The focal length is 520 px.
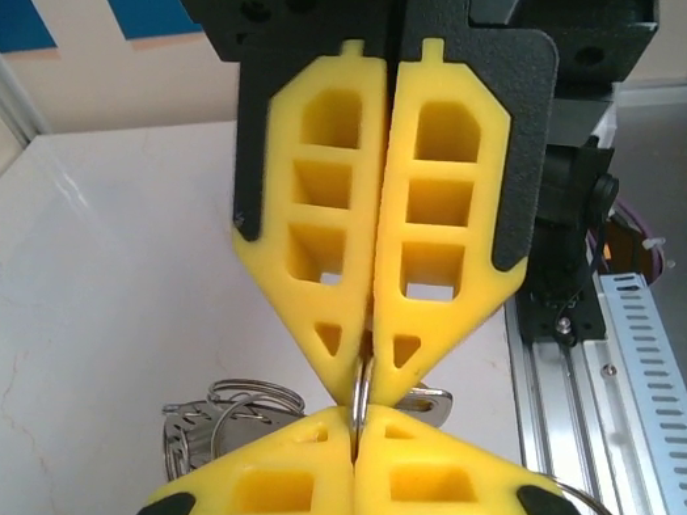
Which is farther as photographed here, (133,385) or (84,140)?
(84,140)

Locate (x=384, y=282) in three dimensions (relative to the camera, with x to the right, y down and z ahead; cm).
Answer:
(0.7, 0.4, 8.9)

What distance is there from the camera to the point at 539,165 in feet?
0.273

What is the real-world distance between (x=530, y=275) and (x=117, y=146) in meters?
0.626

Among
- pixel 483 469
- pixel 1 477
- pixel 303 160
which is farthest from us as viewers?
pixel 1 477

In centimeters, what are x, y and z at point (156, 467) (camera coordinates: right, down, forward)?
(-15.3, 17.2, 42.8)

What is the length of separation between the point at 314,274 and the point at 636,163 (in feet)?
1.958

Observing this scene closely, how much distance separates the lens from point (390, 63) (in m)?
0.092

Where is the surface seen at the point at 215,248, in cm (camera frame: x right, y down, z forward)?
(-14.6, -1.1, 59.2)

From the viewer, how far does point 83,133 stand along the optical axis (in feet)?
2.794

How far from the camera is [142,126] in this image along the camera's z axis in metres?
0.839

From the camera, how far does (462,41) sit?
0.083 meters

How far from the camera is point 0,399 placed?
0.497 metres

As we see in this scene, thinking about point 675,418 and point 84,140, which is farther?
point 84,140

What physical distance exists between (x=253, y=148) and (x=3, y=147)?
3.031 ft

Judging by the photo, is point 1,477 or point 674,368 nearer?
point 674,368

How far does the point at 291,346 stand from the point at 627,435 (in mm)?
284

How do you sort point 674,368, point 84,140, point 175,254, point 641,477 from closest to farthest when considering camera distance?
point 641,477
point 674,368
point 175,254
point 84,140

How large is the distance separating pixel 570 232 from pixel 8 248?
655 mm

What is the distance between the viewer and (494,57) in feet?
0.271

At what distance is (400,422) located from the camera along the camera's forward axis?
3.29 inches

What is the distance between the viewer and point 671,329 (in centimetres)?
43.7

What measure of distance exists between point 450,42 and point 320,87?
0.023m
